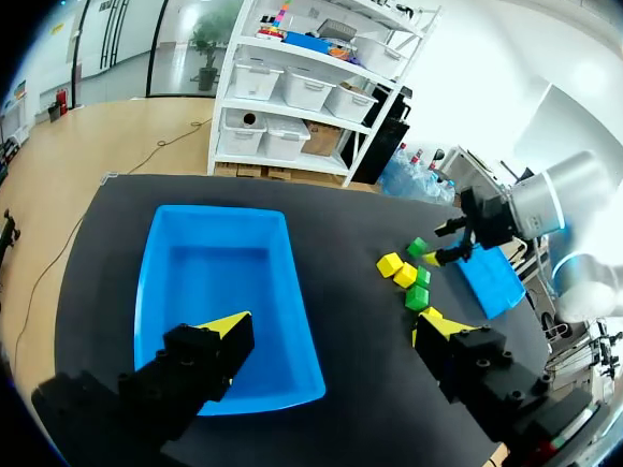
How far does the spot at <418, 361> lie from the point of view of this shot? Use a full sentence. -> The spot at <418, 361> is at a depth of 0.3 metres.
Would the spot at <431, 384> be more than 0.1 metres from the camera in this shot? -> Yes.
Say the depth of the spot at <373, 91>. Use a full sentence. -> The depth of the spot at <373, 91> is 1.6 metres.
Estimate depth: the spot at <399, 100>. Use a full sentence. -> The camera's distance to the spot at <399, 100> comes out to 1.5 metres.
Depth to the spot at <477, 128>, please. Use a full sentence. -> Seen from the camera, the spot at <477, 128> lies at a depth of 2.2 metres.
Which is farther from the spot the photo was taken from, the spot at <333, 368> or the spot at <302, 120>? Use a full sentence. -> Of the spot at <333, 368> and the spot at <302, 120>, the one sitting further away is the spot at <302, 120>.
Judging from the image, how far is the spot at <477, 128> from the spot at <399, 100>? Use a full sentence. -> The spot at <477, 128> and the spot at <399, 100> sit about 1.7 metres from each other.
